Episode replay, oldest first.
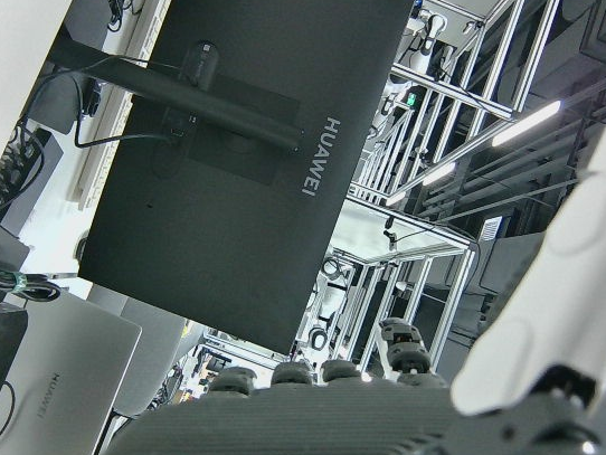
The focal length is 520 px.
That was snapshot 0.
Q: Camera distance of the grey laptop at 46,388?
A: ~79.5 cm.
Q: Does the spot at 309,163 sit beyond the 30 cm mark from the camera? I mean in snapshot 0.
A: Yes.
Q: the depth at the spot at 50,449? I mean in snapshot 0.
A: ~78.3 cm.
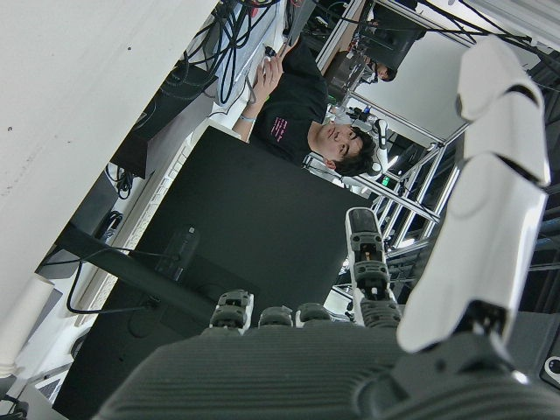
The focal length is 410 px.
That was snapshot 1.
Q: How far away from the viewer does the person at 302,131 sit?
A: ~160.7 cm.
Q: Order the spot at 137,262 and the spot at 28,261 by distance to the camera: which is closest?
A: The spot at 28,261.
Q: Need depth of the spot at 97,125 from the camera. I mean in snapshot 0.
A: ~85.3 cm.
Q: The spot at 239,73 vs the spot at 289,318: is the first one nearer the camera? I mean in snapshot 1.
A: No.
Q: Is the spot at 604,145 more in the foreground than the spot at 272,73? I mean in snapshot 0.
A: Yes.
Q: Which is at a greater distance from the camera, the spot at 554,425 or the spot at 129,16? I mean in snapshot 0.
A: The spot at 129,16.
